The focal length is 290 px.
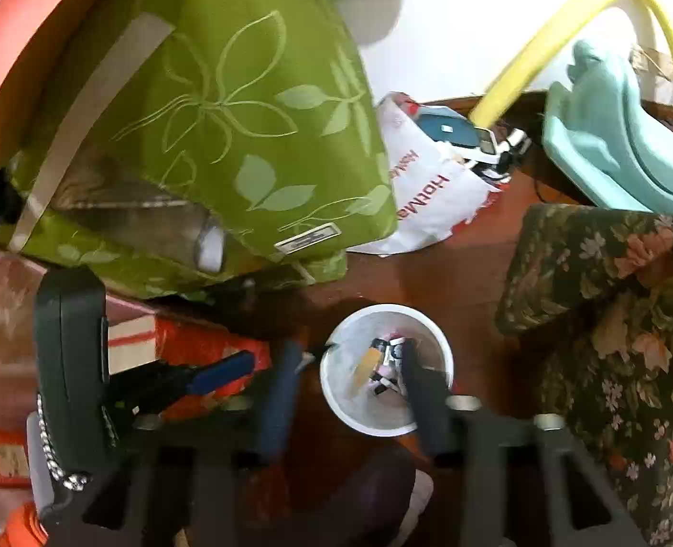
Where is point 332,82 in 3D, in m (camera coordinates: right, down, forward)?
(-0.003, -0.117, 0.154)

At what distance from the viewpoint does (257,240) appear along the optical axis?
25.9 cm

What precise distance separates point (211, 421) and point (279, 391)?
2.5 centimetres

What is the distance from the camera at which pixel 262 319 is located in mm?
699

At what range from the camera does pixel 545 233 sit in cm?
22.7

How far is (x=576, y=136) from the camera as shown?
406 millimetres

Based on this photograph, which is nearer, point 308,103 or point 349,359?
point 308,103

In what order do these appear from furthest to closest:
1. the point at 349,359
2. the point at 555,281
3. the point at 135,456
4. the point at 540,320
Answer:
the point at 349,359
the point at 540,320
the point at 555,281
the point at 135,456

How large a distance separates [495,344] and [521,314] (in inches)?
11.28

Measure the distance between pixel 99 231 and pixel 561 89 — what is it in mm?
870

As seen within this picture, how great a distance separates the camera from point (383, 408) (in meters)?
0.475

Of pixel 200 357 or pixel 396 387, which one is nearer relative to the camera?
pixel 200 357

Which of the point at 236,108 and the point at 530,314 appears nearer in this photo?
the point at 236,108

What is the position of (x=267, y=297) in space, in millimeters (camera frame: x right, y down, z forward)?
(-170, 58, 710)

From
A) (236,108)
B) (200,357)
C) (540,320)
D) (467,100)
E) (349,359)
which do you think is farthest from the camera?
(467,100)

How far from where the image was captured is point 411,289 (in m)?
0.598

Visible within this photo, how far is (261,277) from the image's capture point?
622mm

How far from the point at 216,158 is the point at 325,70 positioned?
0.086 metres

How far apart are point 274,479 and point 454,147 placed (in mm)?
806

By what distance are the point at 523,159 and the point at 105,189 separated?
78.2cm

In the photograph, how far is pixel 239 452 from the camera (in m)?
0.063

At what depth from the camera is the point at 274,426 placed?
0.251 ft

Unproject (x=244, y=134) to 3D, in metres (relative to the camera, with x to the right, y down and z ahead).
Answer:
(-0.054, -0.081, 0.152)
